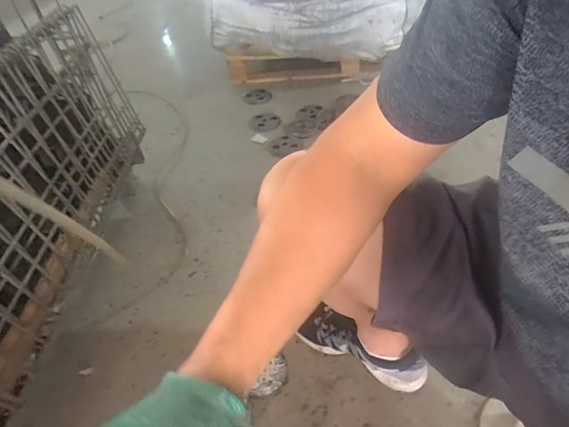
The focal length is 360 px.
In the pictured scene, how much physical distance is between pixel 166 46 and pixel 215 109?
1.29 meters

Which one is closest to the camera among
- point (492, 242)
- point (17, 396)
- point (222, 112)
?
point (492, 242)

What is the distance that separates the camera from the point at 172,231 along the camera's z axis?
1.04m

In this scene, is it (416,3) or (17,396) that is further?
(416,3)

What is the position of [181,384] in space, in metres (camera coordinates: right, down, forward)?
(-0.064, 0.107, 0.230)

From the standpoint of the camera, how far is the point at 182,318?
84.7cm

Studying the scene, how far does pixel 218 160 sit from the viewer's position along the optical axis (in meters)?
1.28

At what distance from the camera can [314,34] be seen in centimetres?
129.4

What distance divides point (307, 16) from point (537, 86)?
1.20 meters

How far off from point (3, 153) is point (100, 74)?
39.9 centimetres

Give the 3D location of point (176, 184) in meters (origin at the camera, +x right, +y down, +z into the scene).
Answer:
(-0.360, -0.098, 1.226)

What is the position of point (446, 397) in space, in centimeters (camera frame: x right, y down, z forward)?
(30.3, 34.4, 67.0)

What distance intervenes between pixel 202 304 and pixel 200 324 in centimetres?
5.2

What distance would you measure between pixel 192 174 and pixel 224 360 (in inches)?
41.78

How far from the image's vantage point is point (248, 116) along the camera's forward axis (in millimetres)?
1435

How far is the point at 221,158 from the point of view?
4.248ft

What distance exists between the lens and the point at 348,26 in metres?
1.28

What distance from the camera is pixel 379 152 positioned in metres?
0.31

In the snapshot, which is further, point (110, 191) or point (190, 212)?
point (190, 212)

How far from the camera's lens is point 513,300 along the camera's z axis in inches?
11.60

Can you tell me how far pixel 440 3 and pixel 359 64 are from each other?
1.38 metres

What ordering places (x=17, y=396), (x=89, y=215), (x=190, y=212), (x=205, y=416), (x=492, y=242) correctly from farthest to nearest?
(x=190, y=212) → (x=89, y=215) → (x=17, y=396) → (x=492, y=242) → (x=205, y=416)

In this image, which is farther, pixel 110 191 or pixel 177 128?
pixel 177 128
